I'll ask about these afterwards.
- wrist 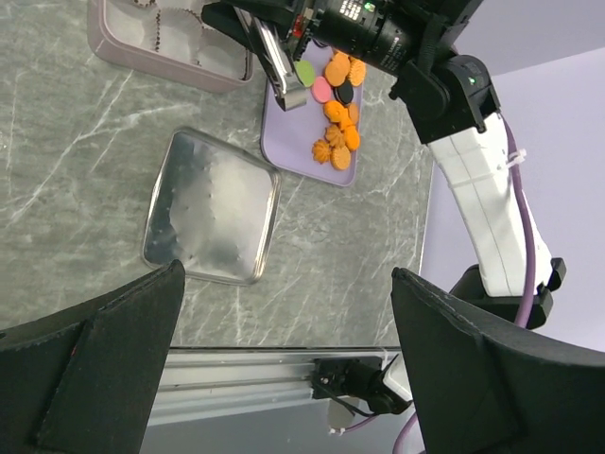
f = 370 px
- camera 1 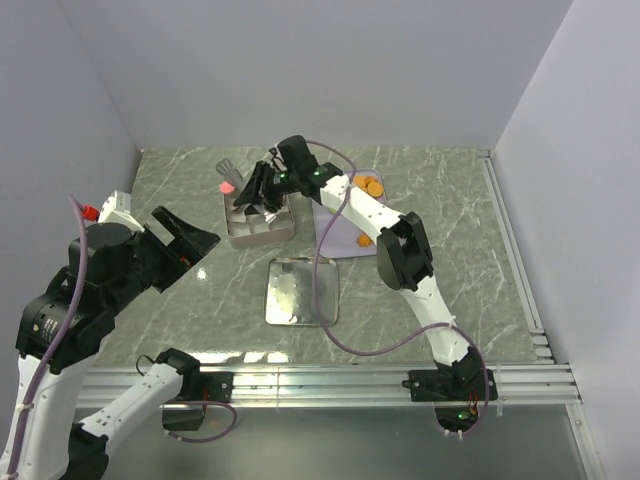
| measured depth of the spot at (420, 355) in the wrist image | 4.5 inches. |
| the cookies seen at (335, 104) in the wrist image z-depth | 25.7 inches. |
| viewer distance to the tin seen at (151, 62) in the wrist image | 16.4 inches. |
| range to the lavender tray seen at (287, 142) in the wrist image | 23.5 inches. |
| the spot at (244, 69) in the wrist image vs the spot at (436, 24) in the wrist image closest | The spot at (436, 24) in the wrist image. |
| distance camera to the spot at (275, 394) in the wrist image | 23.4 inches. |
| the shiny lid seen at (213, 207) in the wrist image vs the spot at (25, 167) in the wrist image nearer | The spot at (25, 167) in the wrist image. |
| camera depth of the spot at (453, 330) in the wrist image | 3.5 inches. |
